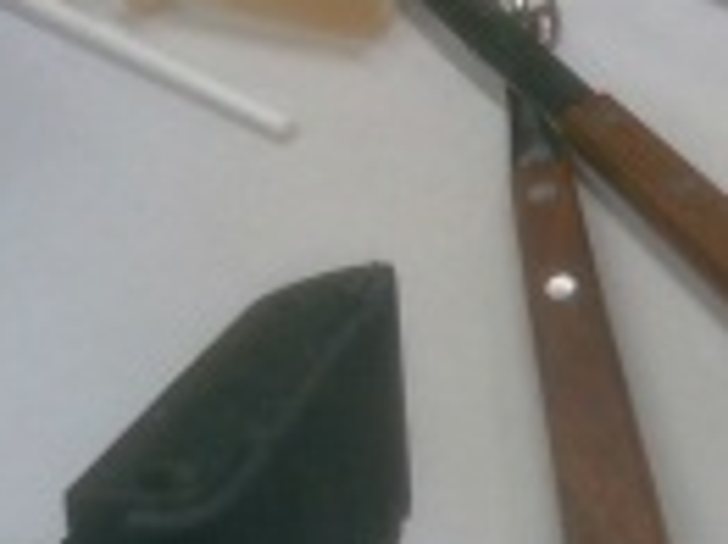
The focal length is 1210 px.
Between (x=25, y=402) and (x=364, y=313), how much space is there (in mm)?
183

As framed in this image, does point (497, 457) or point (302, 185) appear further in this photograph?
point (302, 185)

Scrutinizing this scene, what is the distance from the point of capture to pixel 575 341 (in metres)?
0.215

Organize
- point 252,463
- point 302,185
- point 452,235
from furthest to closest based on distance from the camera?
1. point 302,185
2. point 452,235
3. point 252,463

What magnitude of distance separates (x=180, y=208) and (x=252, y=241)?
0.076 ft

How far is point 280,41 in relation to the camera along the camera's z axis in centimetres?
32.2

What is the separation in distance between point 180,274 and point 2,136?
0.079 metres

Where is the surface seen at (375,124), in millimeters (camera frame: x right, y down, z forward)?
(4, -34, 289)

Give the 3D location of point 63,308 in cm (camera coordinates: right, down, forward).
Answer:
(-6.0, 0.7, 27.7)

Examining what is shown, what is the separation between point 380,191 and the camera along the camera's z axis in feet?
0.896

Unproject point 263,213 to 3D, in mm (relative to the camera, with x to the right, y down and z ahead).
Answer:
(-20, -13, 279)

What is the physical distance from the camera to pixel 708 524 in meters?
0.193

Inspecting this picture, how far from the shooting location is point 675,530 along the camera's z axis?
0.195 metres

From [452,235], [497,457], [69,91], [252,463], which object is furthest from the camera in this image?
[69,91]

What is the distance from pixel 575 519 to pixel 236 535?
0.128m

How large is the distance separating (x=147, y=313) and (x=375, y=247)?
4.8 cm

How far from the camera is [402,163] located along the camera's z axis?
0.277 meters

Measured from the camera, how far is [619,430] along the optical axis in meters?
0.199

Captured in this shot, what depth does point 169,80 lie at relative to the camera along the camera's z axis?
0.323m

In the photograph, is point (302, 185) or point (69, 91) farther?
point (69, 91)

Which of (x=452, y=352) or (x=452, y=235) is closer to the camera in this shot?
(x=452, y=352)

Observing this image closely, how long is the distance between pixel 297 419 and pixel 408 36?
9.43 inches

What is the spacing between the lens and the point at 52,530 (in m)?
0.237
